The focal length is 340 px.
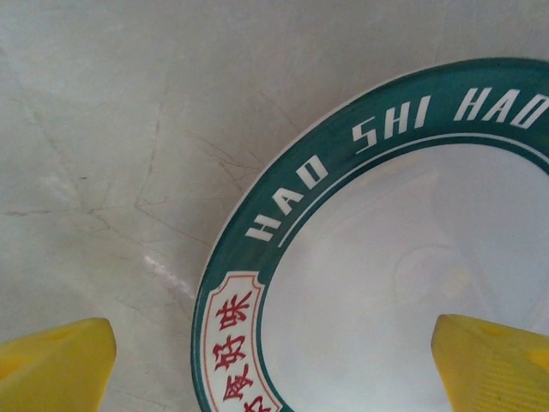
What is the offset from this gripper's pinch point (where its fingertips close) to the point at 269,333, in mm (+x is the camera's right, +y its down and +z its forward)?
(-1, 10, 28)

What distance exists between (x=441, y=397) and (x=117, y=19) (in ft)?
0.629

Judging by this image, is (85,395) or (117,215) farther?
(117,215)

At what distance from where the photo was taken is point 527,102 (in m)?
0.100

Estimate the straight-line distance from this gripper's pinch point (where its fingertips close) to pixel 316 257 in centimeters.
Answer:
3.5

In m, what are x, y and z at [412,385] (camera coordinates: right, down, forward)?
(0.063, 0.079, 0.148)

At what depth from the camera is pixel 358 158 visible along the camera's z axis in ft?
0.337

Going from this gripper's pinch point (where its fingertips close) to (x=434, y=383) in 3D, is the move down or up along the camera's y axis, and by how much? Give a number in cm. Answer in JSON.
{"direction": "down", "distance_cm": 4.4}

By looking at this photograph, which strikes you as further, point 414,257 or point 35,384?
point 414,257

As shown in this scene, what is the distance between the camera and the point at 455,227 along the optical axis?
12.6 cm

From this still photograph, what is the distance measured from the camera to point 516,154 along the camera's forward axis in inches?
4.62

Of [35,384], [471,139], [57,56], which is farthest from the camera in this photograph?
[471,139]

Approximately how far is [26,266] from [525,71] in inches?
6.16

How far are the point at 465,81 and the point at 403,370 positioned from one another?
11.8cm

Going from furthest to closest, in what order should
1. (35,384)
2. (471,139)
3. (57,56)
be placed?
(471,139) → (57,56) → (35,384)

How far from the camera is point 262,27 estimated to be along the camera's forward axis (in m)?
0.094

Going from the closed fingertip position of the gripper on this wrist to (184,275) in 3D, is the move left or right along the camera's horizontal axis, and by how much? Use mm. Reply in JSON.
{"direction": "left", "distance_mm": 30}

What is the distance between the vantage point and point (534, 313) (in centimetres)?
14.7

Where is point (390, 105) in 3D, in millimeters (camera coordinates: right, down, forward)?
(33, -28, 92)

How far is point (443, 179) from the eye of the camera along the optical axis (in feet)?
0.384

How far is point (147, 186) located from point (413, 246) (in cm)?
9.6

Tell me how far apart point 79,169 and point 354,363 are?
0.409 ft

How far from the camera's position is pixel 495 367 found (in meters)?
0.069

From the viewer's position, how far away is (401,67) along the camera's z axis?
105 millimetres

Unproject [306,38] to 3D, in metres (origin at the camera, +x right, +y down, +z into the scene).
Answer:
(0.011, -0.049, 0.097)

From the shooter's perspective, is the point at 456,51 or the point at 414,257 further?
the point at 414,257

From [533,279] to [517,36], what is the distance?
0.319 feet
